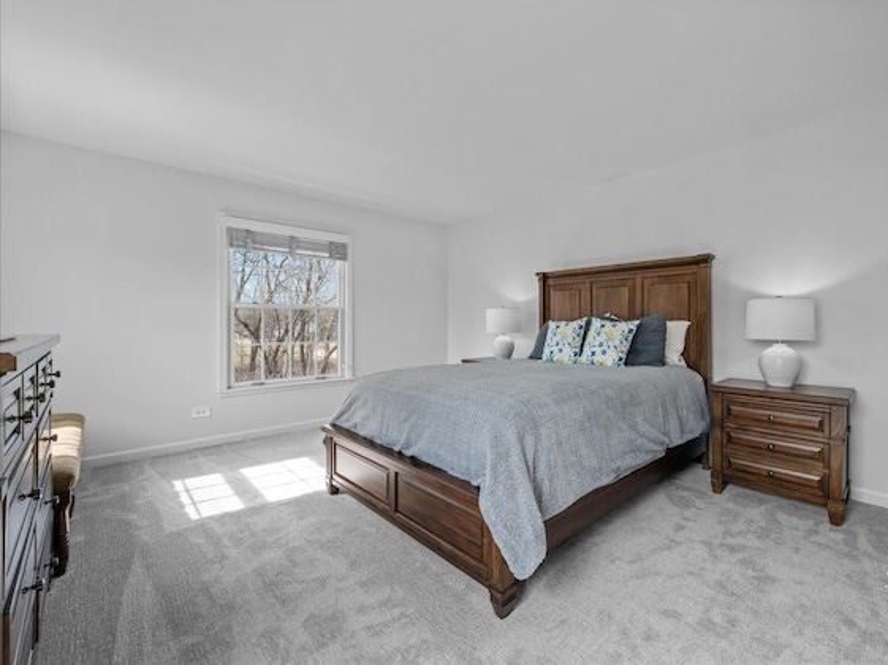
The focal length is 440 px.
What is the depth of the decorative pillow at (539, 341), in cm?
405.1
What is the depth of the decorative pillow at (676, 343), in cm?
341.4
